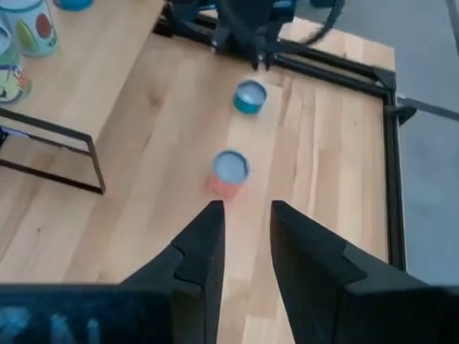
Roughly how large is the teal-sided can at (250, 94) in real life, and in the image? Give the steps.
Actual size ≈ 7.4 cm
Edge pixels: (243, 112), (256, 80)
Size in pixels = sqrt((256 - 243)^2 + (112 - 80)^2) = 35 px
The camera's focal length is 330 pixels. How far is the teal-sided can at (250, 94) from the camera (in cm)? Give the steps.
Depth = focal length * actual size / size in pixels = 330 * 7.4 / 35 = 69.8 cm
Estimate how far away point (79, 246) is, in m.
0.510
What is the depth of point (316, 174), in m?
0.648
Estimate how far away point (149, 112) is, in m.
0.645
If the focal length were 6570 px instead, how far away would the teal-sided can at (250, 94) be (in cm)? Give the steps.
Depth = focal length * actual size / size in pixels = 6570 * 7.4 / 35 = 1389.1 cm
